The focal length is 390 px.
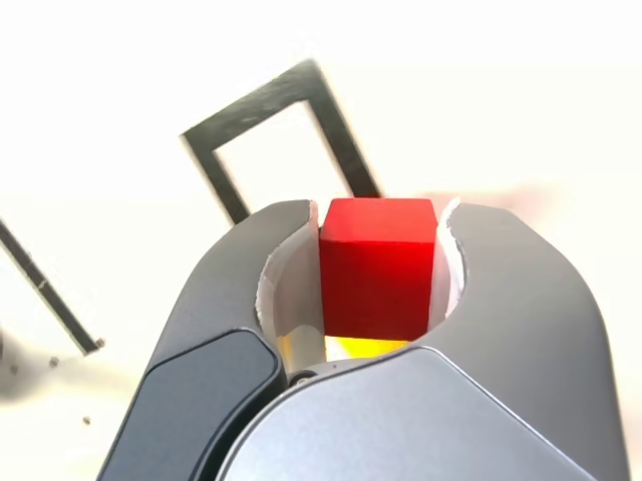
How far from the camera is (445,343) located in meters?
0.063

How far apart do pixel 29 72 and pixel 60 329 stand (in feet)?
0.661

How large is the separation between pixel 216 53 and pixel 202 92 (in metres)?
0.023

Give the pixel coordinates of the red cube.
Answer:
[378,263]

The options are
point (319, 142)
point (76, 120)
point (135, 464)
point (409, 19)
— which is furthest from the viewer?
point (76, 120)

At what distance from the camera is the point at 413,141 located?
21.2cm

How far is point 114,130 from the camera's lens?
0.248 meters

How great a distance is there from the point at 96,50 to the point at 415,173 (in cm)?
20.2

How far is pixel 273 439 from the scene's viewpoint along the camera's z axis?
2.10 inches

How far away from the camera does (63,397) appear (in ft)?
1.183

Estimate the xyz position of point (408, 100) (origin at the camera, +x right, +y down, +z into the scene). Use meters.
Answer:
(0.048, -0.074, 0.205)

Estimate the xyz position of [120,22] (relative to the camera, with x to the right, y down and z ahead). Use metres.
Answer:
(-0.113, -0.125, 0.222)

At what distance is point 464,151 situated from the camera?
208mm

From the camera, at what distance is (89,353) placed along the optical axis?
0.330m

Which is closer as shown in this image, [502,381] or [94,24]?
[502,381]

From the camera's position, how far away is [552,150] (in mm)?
199

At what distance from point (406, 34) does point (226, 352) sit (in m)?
0.185

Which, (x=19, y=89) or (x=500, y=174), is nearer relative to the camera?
(x=500, y=174)
